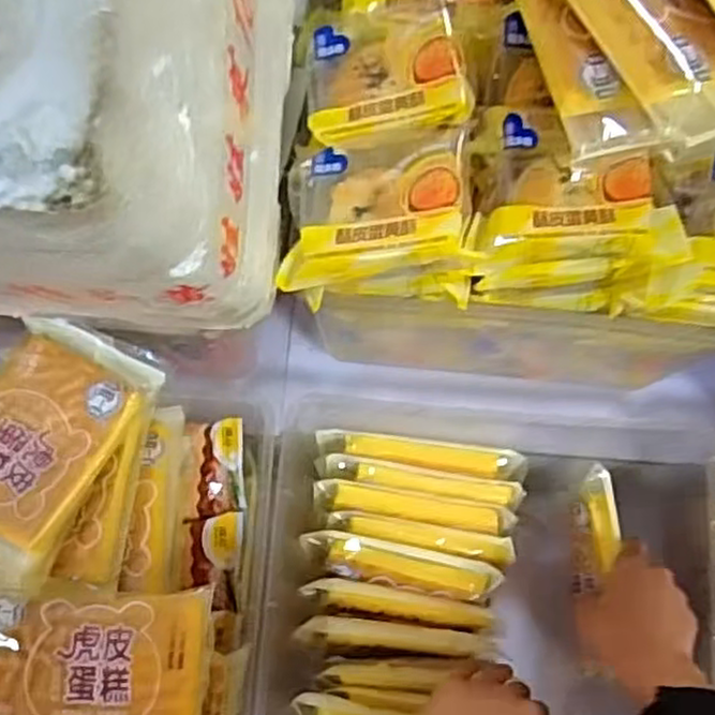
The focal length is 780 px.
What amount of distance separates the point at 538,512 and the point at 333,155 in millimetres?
389

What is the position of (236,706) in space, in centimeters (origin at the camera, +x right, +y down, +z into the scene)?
(-7.7, 22.2, 45.4)

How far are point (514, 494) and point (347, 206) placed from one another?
0.881 feet

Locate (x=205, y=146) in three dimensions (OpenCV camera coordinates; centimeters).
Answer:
(-4.8, -6.2, 25.8)

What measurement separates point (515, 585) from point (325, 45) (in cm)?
45.8

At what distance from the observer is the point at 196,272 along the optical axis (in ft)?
0.921

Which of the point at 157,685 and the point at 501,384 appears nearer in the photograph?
the point at 157,685

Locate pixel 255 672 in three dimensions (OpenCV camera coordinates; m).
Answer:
(-0.066, 0.204, 0.466)

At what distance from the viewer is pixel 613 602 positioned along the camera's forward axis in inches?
19.01

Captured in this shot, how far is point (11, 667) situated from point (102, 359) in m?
0.193

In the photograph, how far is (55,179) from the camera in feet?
0.568

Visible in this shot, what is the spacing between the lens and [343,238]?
40.4 centimetres

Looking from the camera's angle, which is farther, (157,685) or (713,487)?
(713,487)

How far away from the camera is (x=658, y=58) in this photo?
15.30 inches

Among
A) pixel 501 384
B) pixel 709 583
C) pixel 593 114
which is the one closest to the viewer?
pixel 593 114

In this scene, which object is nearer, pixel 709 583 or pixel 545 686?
pixel 709 583

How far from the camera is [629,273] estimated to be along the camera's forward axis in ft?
1.449

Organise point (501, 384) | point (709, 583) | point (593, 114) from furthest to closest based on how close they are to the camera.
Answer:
point (501, 384) → point (709, 583) → point (593, 114)

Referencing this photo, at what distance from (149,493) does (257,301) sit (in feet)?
0.580

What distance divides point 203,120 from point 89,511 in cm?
29.8

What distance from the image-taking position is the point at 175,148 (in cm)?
22.7

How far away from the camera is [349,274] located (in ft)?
1.334

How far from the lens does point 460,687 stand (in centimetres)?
44.5
